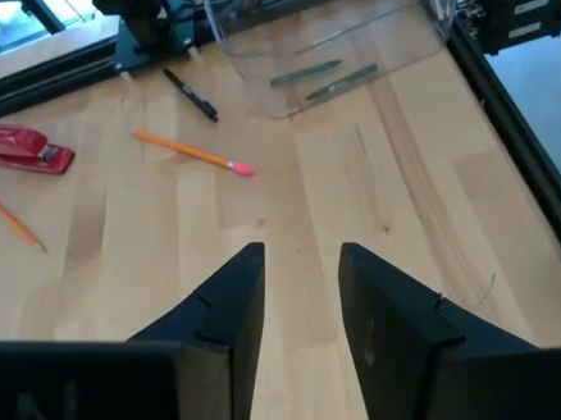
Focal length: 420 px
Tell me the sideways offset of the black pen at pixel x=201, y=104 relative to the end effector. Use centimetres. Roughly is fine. 9 cm to the left, roughly.
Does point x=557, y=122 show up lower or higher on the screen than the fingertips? Point x=557, y=122 is higher in the photo.
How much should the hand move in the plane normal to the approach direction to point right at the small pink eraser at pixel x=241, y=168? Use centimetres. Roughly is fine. The gripper should go 4 cm to the left and 7 cm down.
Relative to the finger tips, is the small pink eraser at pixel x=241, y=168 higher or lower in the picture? The small pink eraser at pixel x=241, y=168 is higher in the picture.
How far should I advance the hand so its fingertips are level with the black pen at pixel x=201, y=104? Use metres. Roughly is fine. That'd be 0.43 m.
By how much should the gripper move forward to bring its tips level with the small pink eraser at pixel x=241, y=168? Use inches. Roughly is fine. Approx. 13 in.
